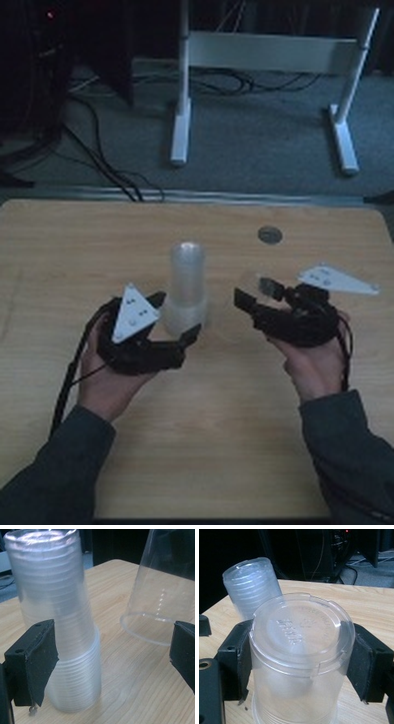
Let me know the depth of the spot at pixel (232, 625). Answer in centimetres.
43.2 centimetres
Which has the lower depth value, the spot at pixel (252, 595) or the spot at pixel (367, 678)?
The spot at pixel (367, 678)
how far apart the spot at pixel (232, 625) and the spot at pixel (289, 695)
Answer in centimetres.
38.7 centimetres
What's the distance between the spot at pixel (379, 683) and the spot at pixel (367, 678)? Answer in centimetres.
0.5 centimetres
